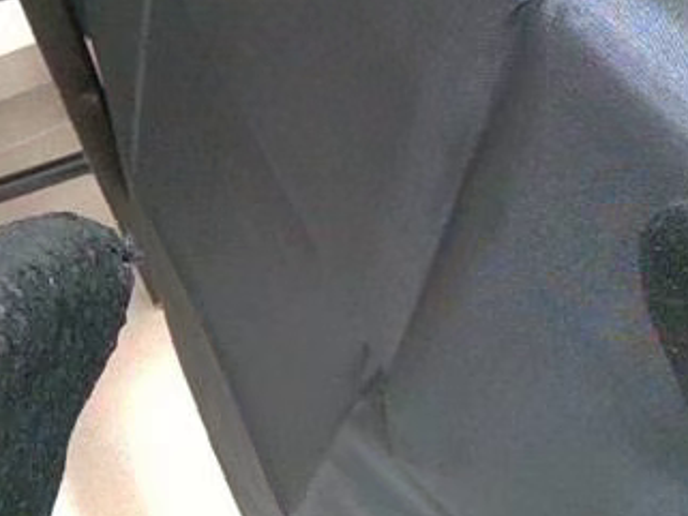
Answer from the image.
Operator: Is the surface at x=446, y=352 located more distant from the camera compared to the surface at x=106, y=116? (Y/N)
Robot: N
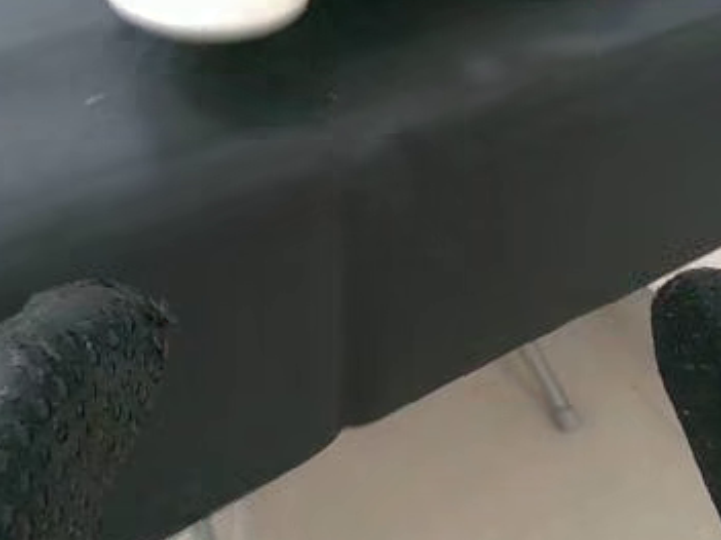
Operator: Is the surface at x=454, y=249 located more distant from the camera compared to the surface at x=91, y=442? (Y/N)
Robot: Y
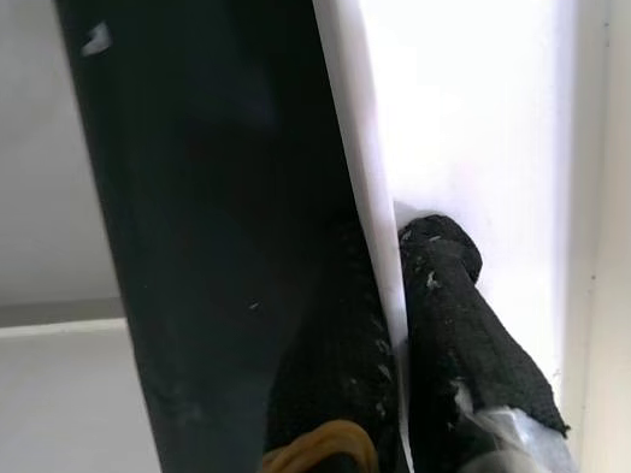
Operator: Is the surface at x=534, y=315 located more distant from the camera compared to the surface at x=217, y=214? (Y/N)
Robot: Y
